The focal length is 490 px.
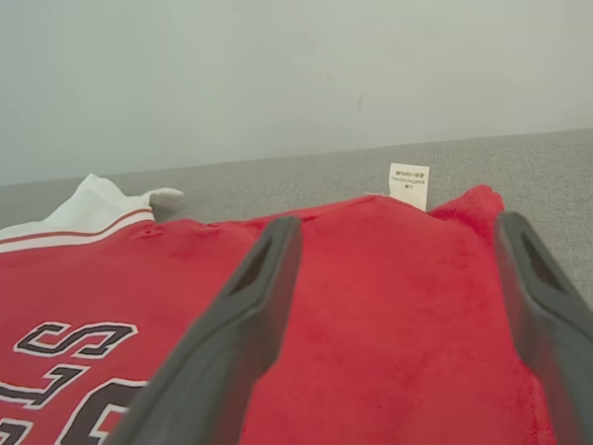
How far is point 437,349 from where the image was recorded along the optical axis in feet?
0.714

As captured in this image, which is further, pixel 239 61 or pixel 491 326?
pixel 239 61

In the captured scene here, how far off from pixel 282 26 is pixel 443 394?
519mm

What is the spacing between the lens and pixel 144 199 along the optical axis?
0.398m

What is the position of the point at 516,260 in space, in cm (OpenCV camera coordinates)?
(4.2, 0.8, 8.8)

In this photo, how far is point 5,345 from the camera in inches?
12.22

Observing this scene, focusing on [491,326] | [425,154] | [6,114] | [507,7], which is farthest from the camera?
[6,114]

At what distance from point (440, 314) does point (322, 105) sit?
45.4cm

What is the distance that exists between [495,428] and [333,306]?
107 mm

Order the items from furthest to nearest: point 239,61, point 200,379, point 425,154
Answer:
1. point 239,61
2. point 425,154
3. point 200,379

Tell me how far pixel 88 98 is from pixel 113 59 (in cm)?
7.3

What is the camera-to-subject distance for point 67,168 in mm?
798

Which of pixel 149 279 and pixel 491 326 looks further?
pixel 149 279

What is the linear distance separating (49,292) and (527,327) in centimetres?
32.3

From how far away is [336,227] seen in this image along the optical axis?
0.987 feet

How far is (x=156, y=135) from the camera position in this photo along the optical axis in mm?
731

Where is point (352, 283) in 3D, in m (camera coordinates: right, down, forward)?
(0.031, 0.034, 0.270)

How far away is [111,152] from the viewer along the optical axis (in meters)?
0.764

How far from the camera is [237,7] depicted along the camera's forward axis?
2.009 feet

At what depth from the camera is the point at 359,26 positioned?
578 mm

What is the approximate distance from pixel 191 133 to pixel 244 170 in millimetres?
253

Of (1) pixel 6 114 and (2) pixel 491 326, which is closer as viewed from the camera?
(2) pixel 491 326

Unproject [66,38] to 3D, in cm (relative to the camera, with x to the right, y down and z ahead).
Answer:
(-28.9, -23.7, 69.8)
